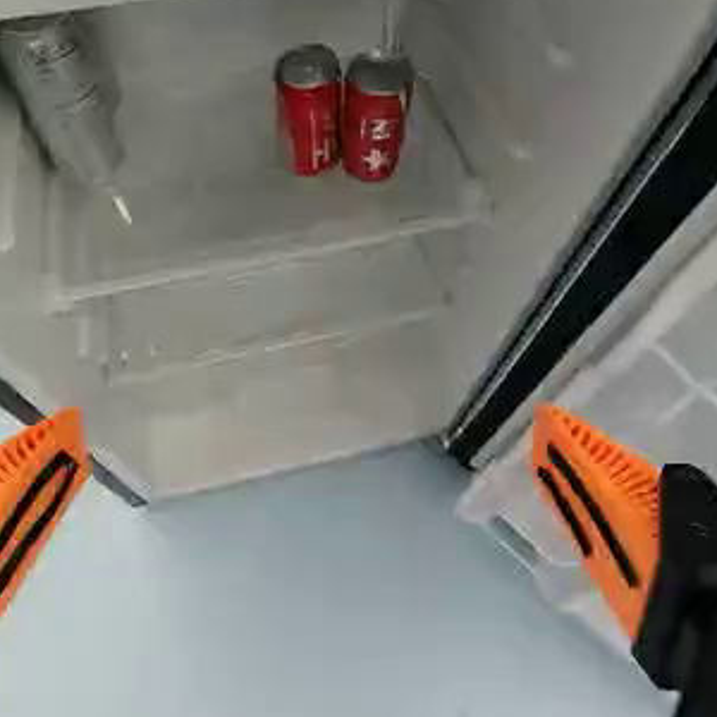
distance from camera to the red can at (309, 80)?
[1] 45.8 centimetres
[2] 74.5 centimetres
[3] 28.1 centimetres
[1]
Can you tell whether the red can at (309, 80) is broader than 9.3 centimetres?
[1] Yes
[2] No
[2]
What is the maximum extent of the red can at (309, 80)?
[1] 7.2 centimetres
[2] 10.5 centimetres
[2]
